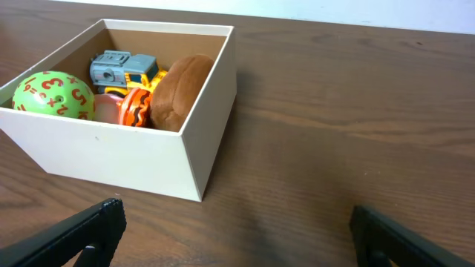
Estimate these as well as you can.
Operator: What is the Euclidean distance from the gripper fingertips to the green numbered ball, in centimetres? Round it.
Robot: 22
